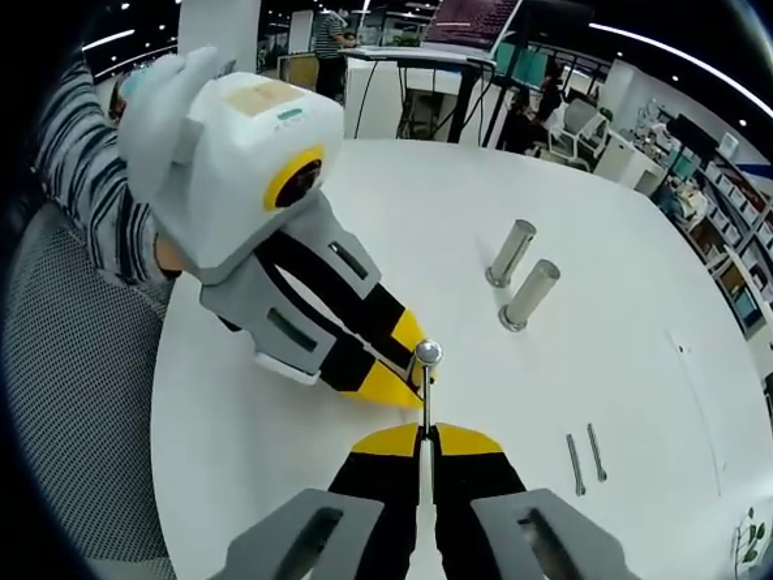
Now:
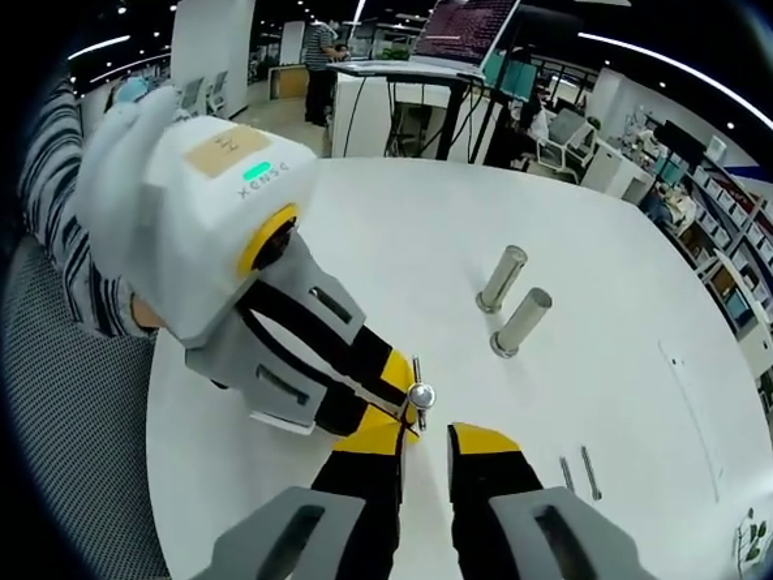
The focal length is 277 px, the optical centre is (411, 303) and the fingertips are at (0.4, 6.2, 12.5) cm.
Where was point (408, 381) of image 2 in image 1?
[416, 340]
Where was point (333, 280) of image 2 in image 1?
[351, 237]
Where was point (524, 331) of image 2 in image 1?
[532, 304]
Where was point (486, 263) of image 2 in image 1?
[495, 240]
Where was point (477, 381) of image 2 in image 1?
[485, 352]
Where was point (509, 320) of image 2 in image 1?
[517, 293]
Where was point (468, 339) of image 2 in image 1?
[477, 311]
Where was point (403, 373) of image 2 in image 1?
[413, 334]
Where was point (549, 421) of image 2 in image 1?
[555, 397]
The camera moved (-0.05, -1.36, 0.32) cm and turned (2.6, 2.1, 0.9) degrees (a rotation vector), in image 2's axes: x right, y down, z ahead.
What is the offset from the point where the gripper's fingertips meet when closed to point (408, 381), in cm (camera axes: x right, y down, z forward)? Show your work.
In image 1: (416, 340)
Lens distortion: too large to triangulate
Depth ~ 15.2 cm
Right of the camera = (x - centre x) * depth / focal length = (408 - 411) * 15.2 / 277 = -0.2 cm
Down from the camera = (y - centre y) * depth / focal length = (381 - 303) * 15.2 / 277 = 4.3 cm
From the fingertips = (right, down, depth) - fingertips = (-0.2, 4.3, 15.2) - (0.4, 6.2, 12.5) = (-0.6, -1.9, 2.7) cm
If I closed now, would that point be between the fingertips? no
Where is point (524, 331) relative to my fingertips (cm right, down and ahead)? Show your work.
In image 1: (532, 304)
Lens distortion: too large to triangulate
Depth ~ 19.5 cm
Right of the camera ~ 8.5 cm
Down from the camera ~ 2.2 cm
From the fingertips = (right, down, depth) - fingertips = (8.5, 2.2, 19.5) - (0.4, 6.2, 12.5) = (8.1, -4.0, 7.0) cm
If I closed now, would that point be between the fingertips? no
